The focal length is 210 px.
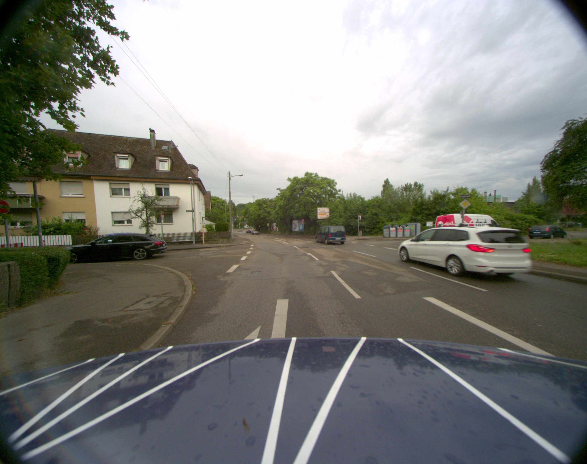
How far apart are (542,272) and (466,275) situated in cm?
146

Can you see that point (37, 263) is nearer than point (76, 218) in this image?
Yes

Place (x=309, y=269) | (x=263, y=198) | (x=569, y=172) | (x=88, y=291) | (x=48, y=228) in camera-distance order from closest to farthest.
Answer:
(x=88, y=291) → (x=309, y=269) → (x=569, y=172) → (x=48, y=228) → (x=263, y=198)

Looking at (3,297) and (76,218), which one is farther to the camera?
(76,218)

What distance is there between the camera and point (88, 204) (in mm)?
19774

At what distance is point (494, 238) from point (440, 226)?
1478 cm

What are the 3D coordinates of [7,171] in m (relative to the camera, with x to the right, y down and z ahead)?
(-5.81, -1.27, 4.17)

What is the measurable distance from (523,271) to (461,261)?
1.37 m

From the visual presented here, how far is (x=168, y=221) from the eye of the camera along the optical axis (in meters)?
22.4

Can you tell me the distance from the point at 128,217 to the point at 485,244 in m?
27.0

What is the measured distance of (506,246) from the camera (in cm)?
521

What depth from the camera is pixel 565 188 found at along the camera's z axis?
414 inches

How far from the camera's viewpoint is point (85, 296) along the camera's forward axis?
5.15 meters

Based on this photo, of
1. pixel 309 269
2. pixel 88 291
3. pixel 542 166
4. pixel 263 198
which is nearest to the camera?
pixel 88 291

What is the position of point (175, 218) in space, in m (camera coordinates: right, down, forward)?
(-12.87, -1.75, 22.25)

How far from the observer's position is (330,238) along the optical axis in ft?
63.2

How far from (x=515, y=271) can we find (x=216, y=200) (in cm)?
7809

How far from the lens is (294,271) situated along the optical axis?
27.7 ft

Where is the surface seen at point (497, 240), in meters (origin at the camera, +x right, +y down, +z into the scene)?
(5.29, 0.15, 5.39)

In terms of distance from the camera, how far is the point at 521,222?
104 ft

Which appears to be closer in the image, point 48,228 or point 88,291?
point 88,291

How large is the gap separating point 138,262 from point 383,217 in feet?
112

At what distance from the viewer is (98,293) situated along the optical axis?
5.35 m
